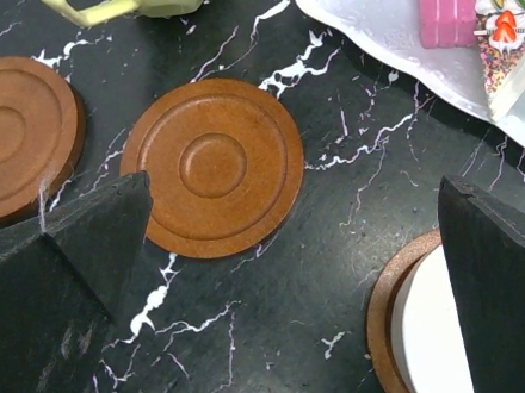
For the longest reach from an image edge to the pink cake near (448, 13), should the arm enter from the right or left edge?
Answer:
Left
For someone being photographed and looking back at this camera, is the pink cake on their right or left?
Answer:
Left
